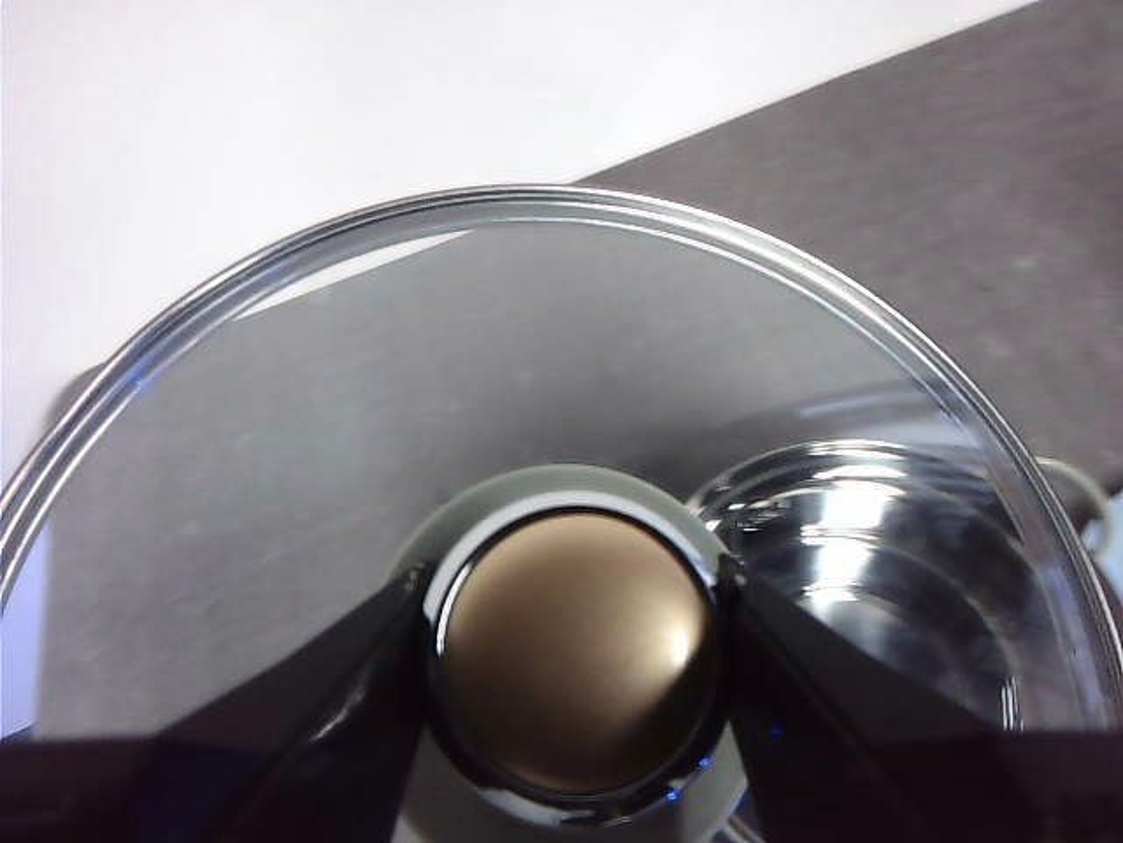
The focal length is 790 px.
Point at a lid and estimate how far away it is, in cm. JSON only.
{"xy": [236, 482], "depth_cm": 68.5}
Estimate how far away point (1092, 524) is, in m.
0.52
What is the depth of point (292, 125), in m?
0.65
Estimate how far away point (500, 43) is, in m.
0.65
